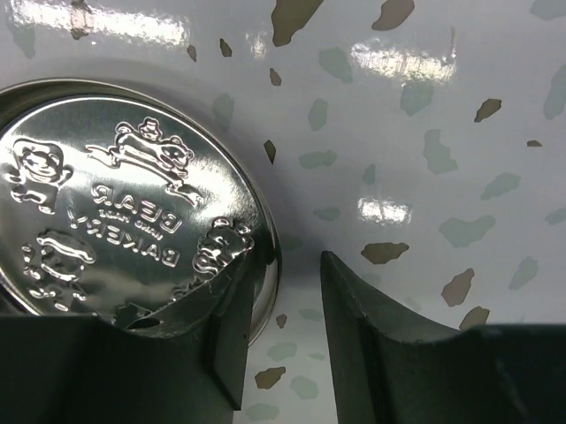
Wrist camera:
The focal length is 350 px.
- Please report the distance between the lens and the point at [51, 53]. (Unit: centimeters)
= 12.2
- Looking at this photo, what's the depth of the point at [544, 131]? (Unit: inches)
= 5.0
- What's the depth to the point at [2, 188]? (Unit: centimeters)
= 14.3
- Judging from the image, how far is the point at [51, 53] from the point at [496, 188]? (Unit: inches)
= 6.9
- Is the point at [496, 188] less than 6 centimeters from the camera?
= No.
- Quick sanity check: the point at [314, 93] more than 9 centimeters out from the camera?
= Yes.
